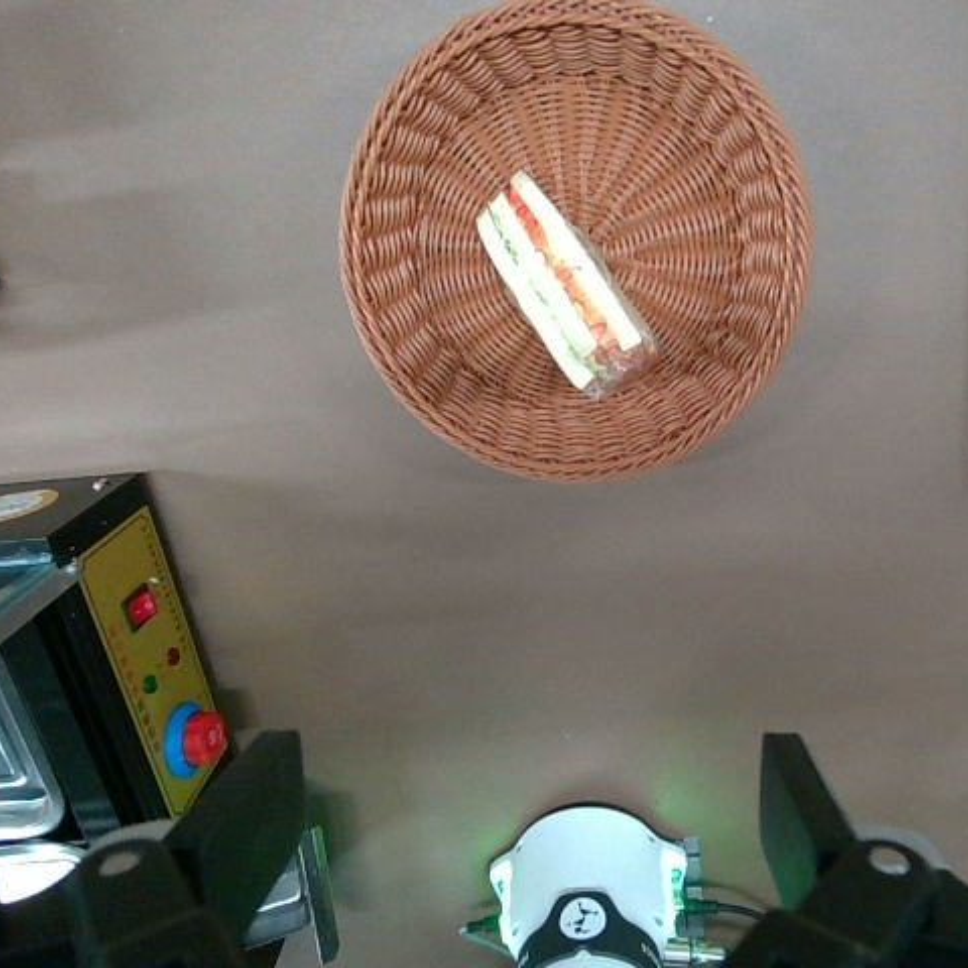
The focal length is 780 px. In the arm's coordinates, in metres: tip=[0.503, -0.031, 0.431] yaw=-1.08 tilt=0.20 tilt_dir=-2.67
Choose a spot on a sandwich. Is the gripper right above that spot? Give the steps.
Sandwich: at (561, 283)
Going straight down, the gripper lands at: (577, 356)
Gap right in the image: about -0.007 m
Gap up in the image: about 0.061 m
Image right, in the arm's axes = (cos(yaw), sin(yaw)) = (cos(-1.08), sin(-1.08)) = (0.471, -0.882)
Image up, in the arm's axes = (-sin(yaw), cos(yaw)) = (0.882, 0.471)
Move = gap right * image right + gap up * image up = -0.007 * (0.471, -0.882) + 0.061 * (0.882, 0.471) = (0.051, 0.035) m
Target = tip + move = (0.503, -0.031) + (0.051, 0.035) = (0.554, 0.004) m
Length of the move = sqrt(0.051^2 + 0.035^2) = 0.062 m
Lined up (within 0.02 m)? 0.062 >= 0.02, so no
